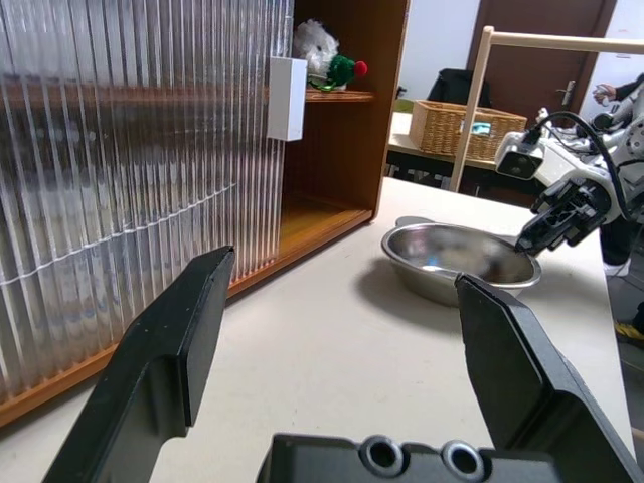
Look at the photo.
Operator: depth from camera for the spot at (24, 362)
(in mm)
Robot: 202 millimetres
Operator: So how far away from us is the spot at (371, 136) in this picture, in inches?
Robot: 19 inches
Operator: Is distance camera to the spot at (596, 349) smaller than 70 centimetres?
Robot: yes
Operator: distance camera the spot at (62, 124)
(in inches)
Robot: 7 inches
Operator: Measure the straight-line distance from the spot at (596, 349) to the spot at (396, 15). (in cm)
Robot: 37 centimetres
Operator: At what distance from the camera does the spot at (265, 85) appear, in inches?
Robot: 11 inches
